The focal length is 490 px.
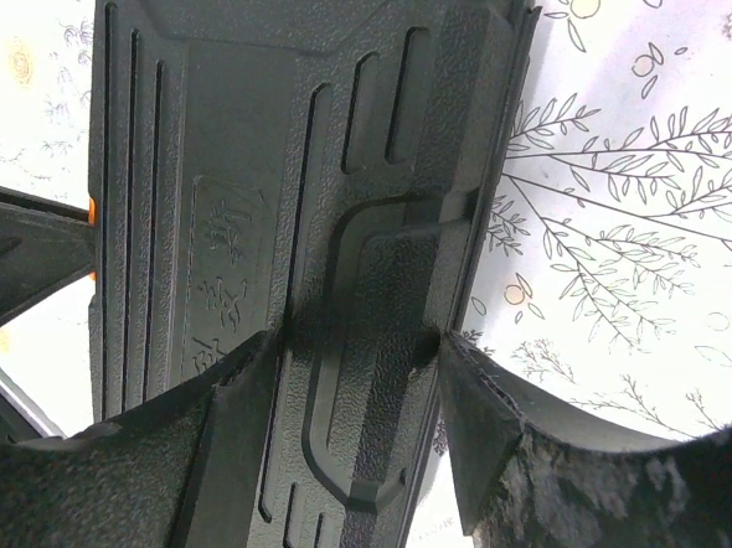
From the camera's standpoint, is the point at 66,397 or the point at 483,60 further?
the point at 66,397

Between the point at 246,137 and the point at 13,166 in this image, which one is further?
the point at 13,166

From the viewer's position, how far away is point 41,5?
27.1 centimetres

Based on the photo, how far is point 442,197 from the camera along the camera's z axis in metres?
0.118

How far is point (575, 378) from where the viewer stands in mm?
175

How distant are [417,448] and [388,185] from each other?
0.276 feet

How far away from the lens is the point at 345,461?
14.1 cm

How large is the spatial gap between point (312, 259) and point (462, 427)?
0.059m

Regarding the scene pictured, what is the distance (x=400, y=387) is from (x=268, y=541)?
8.3 cm

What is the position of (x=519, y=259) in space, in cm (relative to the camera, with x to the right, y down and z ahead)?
(5.5, -0.5, 17.6)

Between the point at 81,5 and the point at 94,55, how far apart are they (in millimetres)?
128

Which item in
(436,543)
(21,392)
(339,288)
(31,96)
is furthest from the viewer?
(21,392)

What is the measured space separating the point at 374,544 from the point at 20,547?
0.126m

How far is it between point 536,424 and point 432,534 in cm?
17.0

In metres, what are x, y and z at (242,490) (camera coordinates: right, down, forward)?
(-0.027, 0.047, 0.104)

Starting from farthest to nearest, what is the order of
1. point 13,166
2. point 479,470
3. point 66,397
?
point 66,397 > point 13,166 > point 479,470

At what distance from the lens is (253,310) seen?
0.152 metres

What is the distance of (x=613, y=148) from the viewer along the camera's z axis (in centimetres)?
15.6

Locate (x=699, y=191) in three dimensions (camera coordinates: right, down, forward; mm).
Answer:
(101, -25, 148)

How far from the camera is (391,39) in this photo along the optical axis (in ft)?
0.375

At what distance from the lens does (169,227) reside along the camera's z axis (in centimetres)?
16.2

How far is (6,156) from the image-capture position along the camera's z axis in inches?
12.46

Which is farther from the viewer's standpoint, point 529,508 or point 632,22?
point 632,22
